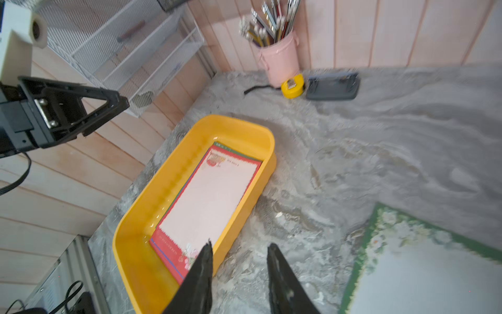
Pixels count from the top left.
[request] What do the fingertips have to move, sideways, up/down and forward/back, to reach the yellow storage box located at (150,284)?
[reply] Left by 16 cm; down by 24 cm; forward by 12 cm.
